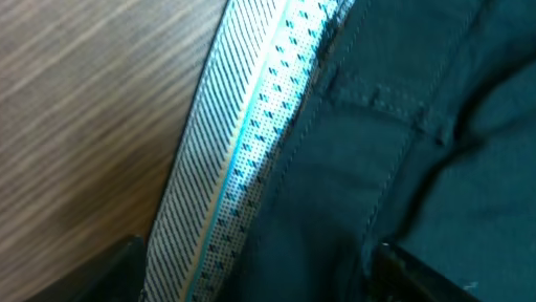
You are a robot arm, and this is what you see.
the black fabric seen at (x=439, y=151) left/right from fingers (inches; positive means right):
+2.8
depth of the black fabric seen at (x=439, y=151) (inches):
5.2
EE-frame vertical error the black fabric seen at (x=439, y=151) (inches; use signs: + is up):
+0.3
